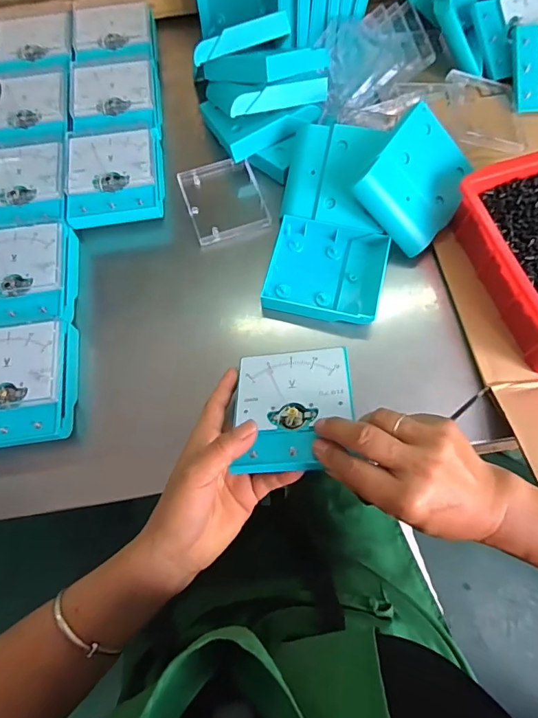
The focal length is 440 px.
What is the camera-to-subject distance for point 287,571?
46.7cm

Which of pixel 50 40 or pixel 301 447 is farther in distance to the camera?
pixel 50 40

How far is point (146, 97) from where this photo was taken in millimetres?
509

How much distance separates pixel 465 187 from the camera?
40.8cm

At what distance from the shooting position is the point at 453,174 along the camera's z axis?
0.443 metres

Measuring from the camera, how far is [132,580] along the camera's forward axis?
30.0cm

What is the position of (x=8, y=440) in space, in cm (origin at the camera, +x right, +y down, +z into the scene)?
(-22.9, 7.1, 38.3)

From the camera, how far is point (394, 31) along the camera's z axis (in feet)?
1.687

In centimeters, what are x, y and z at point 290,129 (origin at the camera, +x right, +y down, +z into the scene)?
(2.4, -25.6, 48.5)

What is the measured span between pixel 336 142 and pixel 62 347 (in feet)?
1.124

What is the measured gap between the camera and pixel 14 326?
1.357 feet

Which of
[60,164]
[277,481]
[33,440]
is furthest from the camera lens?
[60,164]

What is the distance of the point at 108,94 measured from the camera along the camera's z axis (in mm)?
518

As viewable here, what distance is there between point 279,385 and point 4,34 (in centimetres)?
59.1

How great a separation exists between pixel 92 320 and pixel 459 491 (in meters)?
0.391

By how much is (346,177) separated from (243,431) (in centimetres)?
29.5

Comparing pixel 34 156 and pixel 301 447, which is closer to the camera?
pixel 301 447

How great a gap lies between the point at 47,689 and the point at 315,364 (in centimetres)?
30.3

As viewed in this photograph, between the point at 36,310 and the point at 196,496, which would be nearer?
the point at 196,496

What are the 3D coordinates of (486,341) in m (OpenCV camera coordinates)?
(0.210, -0.017, 0.420)

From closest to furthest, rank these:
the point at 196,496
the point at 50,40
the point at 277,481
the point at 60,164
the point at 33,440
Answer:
the point at 196,496
the point at 277,481
the point at 33,440
the point at 60,164
the point at 50,40

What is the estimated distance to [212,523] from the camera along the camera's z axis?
0.329 m

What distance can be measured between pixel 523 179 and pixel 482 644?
101.2 centimetres
